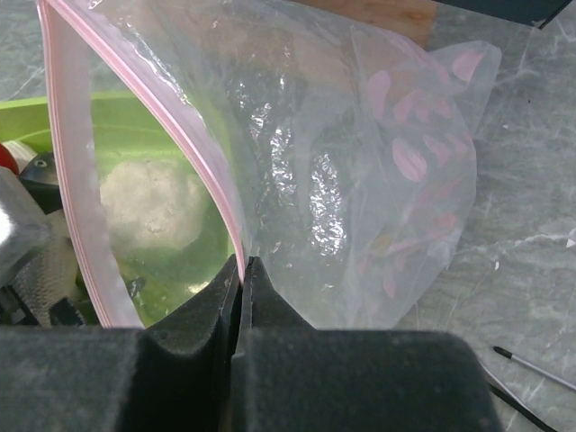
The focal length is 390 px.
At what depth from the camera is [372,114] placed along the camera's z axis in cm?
40.7

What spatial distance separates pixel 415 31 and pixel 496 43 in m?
0.095

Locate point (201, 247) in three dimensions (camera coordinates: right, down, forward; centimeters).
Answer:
(-7.9, 2.8, 35.0)

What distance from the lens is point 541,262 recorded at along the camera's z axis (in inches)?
15.33

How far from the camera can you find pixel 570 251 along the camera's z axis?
1.286 ft

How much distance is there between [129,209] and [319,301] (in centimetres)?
18.9

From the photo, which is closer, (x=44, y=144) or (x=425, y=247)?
(x=425, y=247)

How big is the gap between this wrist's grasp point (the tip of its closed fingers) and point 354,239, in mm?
241

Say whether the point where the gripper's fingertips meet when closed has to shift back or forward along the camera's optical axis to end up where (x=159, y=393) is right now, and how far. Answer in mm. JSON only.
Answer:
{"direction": "back", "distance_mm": 108}

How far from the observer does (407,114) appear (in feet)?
1.356

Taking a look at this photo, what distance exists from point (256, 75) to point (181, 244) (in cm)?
19.4

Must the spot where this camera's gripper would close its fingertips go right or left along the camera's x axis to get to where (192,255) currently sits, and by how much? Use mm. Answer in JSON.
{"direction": "left", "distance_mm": 70}

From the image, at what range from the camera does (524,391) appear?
0.356 m

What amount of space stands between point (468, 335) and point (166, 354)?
0.387m

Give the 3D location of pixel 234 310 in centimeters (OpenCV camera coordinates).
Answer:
(-1.4, 2.4, 9.7)

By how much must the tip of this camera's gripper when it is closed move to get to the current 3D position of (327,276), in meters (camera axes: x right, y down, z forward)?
(0.052, 0.039, 0.220)

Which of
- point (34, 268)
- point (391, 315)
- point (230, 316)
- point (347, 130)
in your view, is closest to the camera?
point (230, 316)

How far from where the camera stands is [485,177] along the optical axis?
41.6 cm

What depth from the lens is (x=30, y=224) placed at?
0.146m

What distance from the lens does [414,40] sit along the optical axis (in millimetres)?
453

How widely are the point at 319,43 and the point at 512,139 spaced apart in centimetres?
22.9

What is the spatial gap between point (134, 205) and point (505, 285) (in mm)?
350

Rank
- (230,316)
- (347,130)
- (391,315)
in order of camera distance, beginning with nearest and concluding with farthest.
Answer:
(230,316), (391,315), (347,130)

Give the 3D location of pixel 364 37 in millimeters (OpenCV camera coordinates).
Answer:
(83, -198, 436)

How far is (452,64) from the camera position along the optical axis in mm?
449

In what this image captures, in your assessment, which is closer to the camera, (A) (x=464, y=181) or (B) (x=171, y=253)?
(B) (x=171, y=253)

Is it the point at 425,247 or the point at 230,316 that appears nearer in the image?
the point at 230,316
